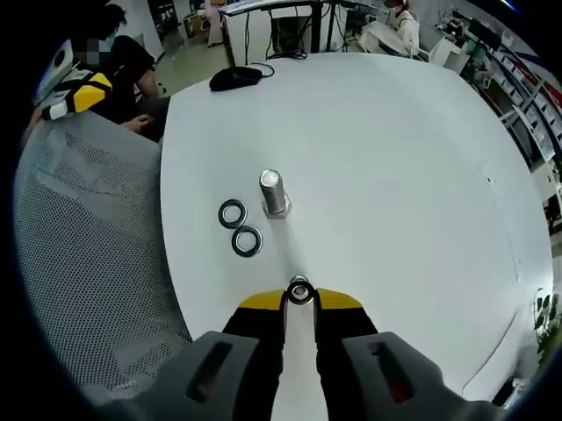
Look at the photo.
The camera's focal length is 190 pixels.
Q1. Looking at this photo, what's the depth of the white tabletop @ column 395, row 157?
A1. 240 mm.

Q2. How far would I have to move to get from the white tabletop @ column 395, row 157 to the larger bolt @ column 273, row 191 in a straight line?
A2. 199 mm.

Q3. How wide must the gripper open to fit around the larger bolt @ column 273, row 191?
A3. 20 mm.

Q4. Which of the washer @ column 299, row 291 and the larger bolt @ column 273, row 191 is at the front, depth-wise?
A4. The washer.

